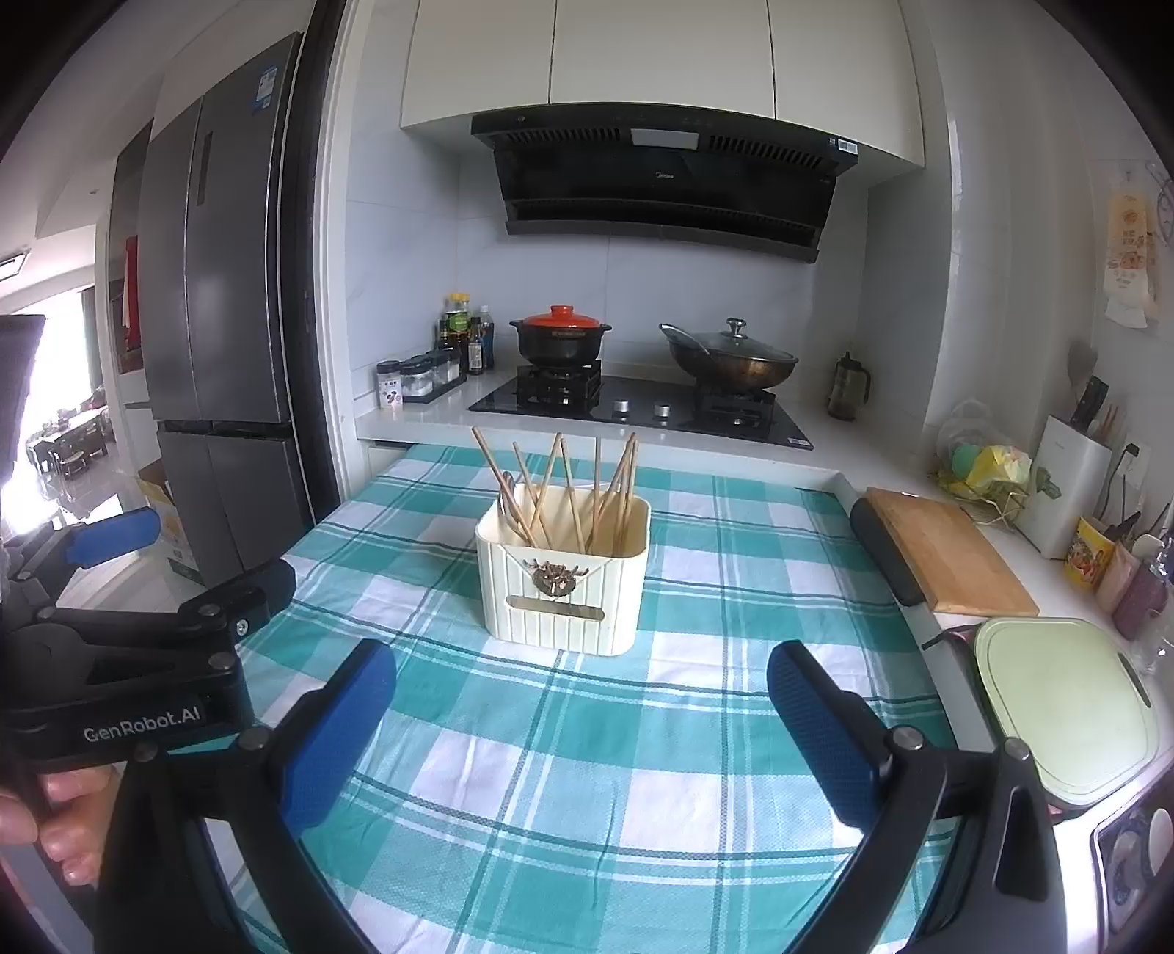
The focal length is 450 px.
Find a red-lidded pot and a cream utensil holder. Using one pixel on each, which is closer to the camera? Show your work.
Red-lidded pot: at (556, 339), depth ≈ 100.4 cm
Cream utensil holder: at (556, 597), depth ≈ 42.0 cm
Compare the depths: 42.0 < 100.4
Closer: cream utensil holder
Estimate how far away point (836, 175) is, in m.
0.756
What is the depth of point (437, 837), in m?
0.262
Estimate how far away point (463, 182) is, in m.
1.128
